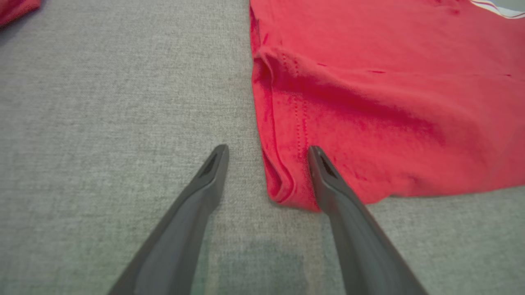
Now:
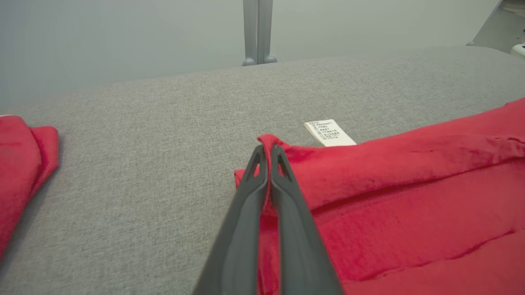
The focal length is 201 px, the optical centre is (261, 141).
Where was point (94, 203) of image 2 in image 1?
[66, 45]
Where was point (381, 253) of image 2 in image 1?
[380, 166]
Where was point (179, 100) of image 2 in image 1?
out of view
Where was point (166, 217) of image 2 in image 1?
[138, 72]
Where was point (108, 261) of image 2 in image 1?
[64, 98]
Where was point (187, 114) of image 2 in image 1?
out of view
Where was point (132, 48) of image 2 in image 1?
out of view
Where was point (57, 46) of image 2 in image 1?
out of view
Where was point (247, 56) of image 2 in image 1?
out of view
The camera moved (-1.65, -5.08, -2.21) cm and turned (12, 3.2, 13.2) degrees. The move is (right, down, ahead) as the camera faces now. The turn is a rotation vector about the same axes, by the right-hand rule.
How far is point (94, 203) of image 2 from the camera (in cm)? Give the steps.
Match in image 1: (66, 45)
Lens distortion: too large to triangulate
Depth ≈ 14.3 cm
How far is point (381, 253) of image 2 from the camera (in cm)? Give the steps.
Match in image 1: (380, 166)
Lens distortion: small
With the camera's turn undone = (380, 166) rotated by (-12, -3.2, -13.2) degrees = (376, 181)
Parallax in y = 181 - 253 = -72 px
Pixels from centre = 181 - 141 = 40 px
Depth = (focal length * move down - pixels from centre * move ahead) / parallax = (201 * (-5.08) - 40 * (-2.21)) / (-72) = (-1021.08 - (-88.4)) / (-72) = -932.68 / (-72) = 13.0 cm
